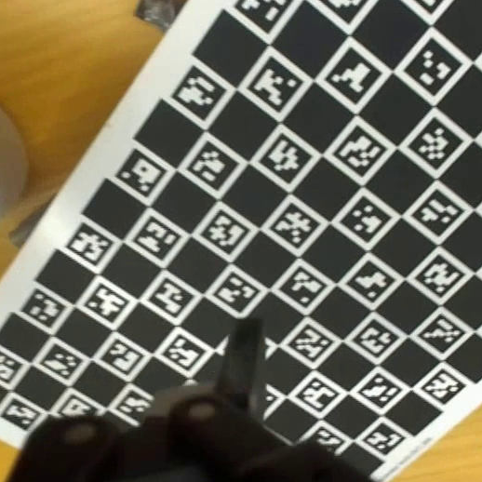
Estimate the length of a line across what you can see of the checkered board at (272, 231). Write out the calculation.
Real size ≈ 19.8 cm
Edges: (127, 95), (466, 414)
Apparent size = √((466 − 127)² + (414 − 95)²) = 465 px
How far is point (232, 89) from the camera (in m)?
0.248
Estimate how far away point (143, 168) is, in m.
0.263
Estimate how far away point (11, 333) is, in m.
0.301
